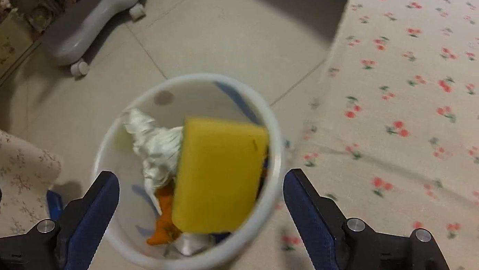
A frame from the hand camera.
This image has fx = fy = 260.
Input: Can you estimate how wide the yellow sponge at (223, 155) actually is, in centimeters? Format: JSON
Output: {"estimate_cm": 6.1}
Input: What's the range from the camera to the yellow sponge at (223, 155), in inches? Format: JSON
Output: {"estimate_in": 7.2}
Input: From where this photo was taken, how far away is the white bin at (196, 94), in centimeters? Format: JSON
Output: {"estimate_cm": 27.6}
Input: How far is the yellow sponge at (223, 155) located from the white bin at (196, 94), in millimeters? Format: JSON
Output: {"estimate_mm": 107}
